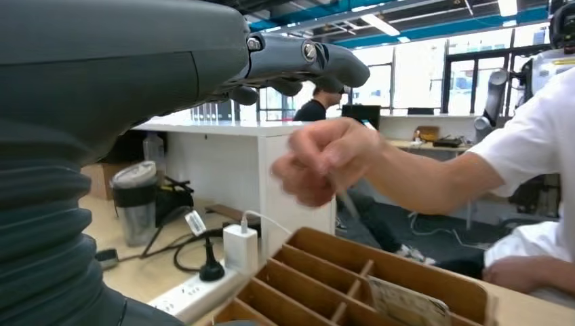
Pixel <269, 158> has a depth from the camera of forty-six centimetres.
